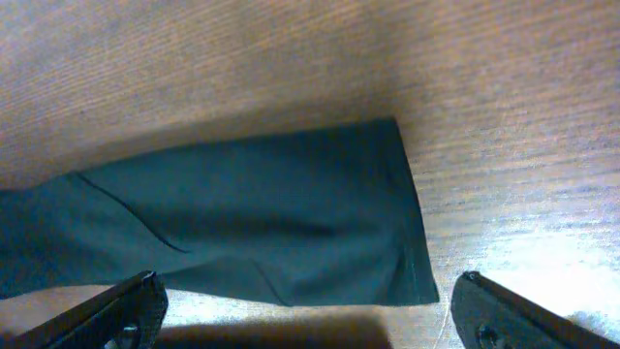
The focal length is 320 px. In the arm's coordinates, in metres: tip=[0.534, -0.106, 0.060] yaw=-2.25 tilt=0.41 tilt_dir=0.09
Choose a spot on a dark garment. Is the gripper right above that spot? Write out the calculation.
Dark garment: at (274, 219)
Where the gripper would land: (343, 230)
Gap right in the picture ≈ -0.036 m
Gap up in the picture ≈ 0.002 m
Picture right, in the arm's axes = (cos(yaw), sin(yaw)) = (cos(-2.25), sin(-2.25)) = (-0.628, -0.778)
Picture up, in the arm's axes = (-sin(yaw), cos(yaw)) = (0.778, -0.628)
Move = gap right · picture right + gap up · picture up = -0.036 · (-0.628, -0.778) + 0.002 · (0.778, -0.628) = (0.024, 0.027) m
Target = tip + move = (0.534, -0.106) + (0.024, 0.027) = (0.558, -0.079) m
Length of the move = √(0.024² + 0.027²) = 0.036 m
Lined up (within 0.02 m)? 0.036 ≥ 0.02, so no
